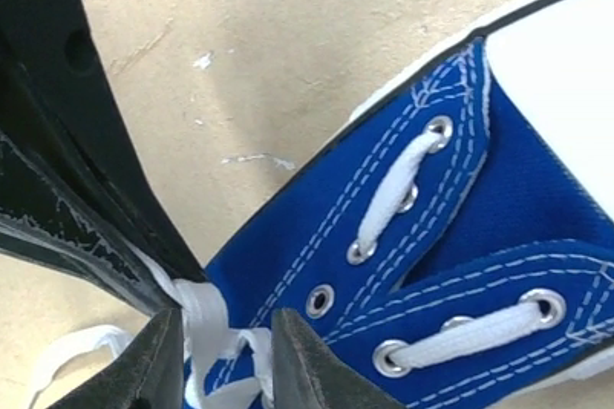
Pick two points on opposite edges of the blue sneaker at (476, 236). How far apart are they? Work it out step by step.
Physical span ≈ 8.6 cm
Opposite edges: (378, 93), (573, 377)
Apparent span = √((573 − 378)² + (377 − 93)²) = 345 px
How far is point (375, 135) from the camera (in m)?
0.177
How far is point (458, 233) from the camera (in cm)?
15.6
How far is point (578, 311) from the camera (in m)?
0.140
